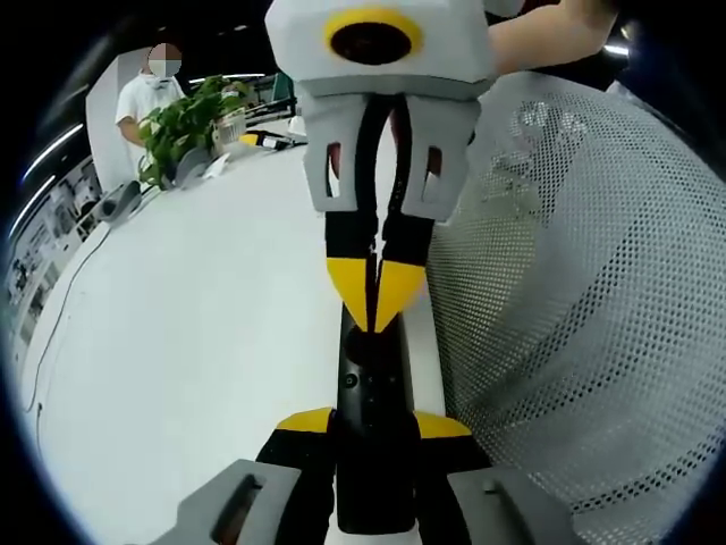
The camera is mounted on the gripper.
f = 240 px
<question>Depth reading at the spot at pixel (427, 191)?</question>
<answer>3.5 in</answer>
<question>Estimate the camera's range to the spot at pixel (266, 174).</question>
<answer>14.7 in</answer>
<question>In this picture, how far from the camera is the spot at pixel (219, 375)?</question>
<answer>5.2 in</answer>
